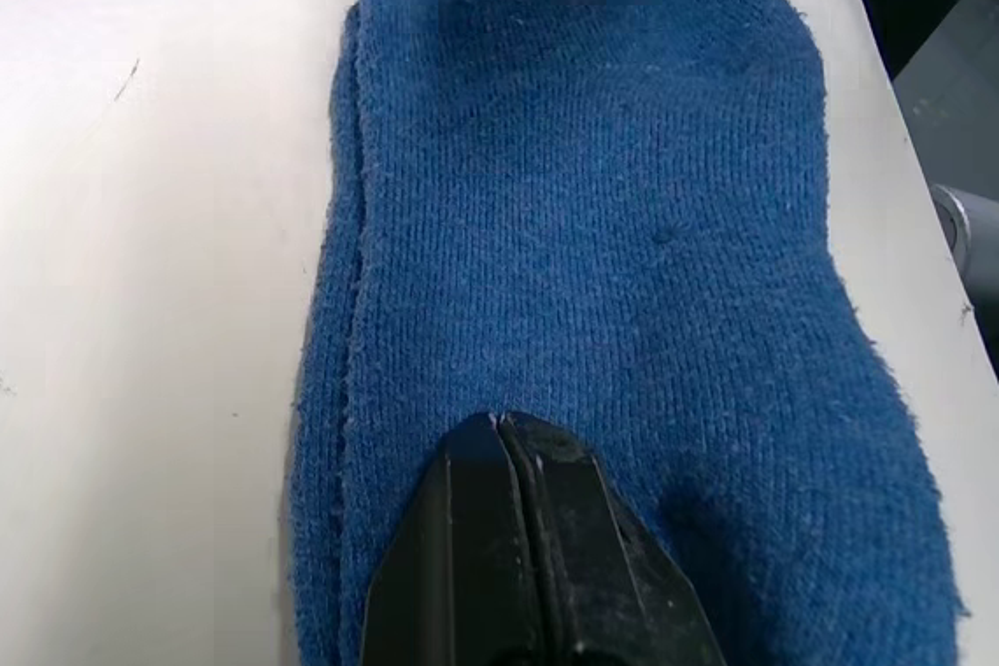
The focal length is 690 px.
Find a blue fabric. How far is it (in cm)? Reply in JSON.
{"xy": [575, 239], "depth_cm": 10.9}
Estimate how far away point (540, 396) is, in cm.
9.6
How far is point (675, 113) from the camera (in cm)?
11.9
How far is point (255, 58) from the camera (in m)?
0.136
